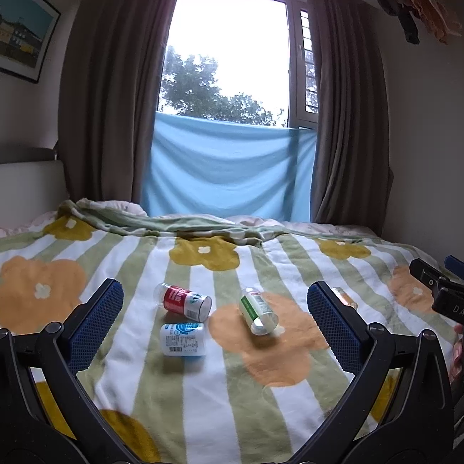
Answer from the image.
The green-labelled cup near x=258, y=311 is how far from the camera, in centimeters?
approximately 39.3 centimeters
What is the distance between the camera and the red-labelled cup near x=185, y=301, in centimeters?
approximately 41.6 centimeters
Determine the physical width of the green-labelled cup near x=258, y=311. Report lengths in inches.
approximately 2.1 inches
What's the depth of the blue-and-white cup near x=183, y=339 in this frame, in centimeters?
approximately 32.3 centimeters
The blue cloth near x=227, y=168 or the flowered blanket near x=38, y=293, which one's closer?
the flowered blanket
